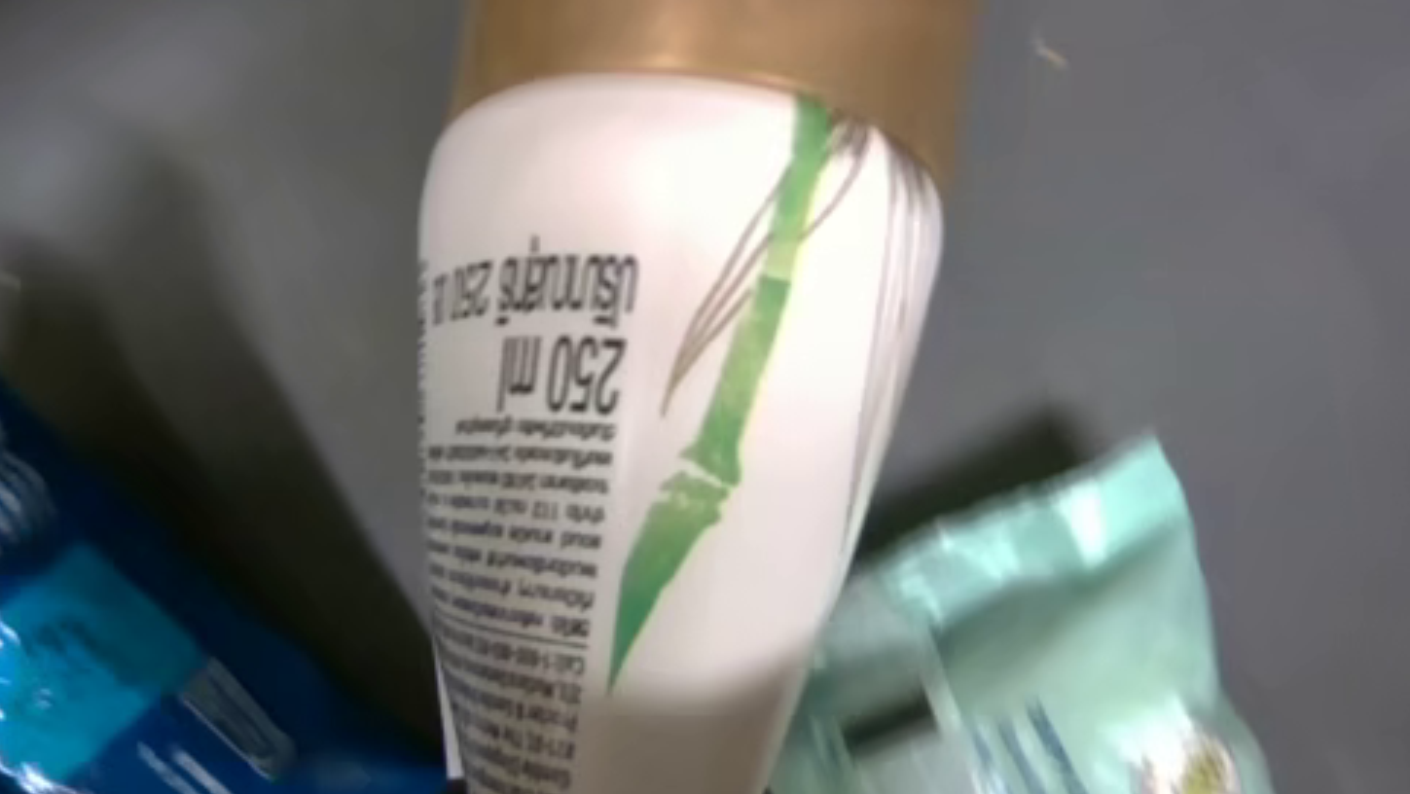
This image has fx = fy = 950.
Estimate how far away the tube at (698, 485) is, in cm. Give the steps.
Physical size ≈ 3.5 cm
Endpoints: (421, 451), (861, 506)
Apparent size = √((861 − 421)² + (506 − 451)²) = 443 px
Depth = focal length × physical size ÷ apparent size = 950 × 3.5 ÷ 443 = 7.5 cm
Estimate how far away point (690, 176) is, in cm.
7.0
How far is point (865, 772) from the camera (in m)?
0.115
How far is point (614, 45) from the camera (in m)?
0.071
